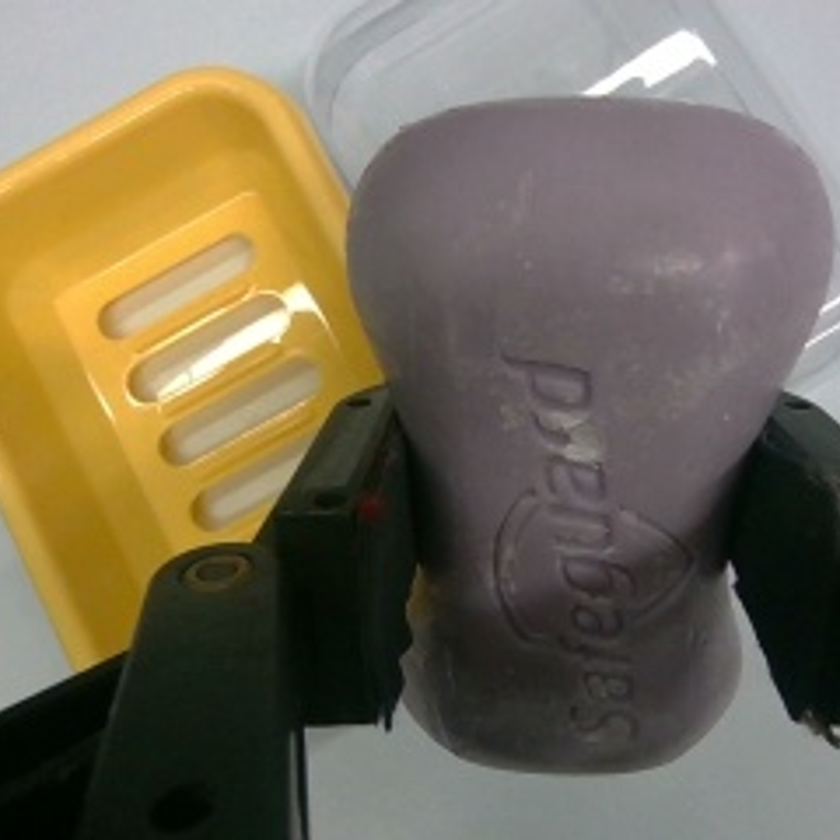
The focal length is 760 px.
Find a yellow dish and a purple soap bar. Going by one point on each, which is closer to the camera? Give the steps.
Yellow dish: at (138, 323), depth: about 18.3 cm
Purple soap bar: at (589, 243), depth: about 7.2 cm
Depths: 7.2 < 18.3
Closer to the camera: purple soap bar
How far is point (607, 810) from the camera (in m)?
0.180
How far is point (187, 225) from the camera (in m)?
0.182
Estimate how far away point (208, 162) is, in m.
0.175
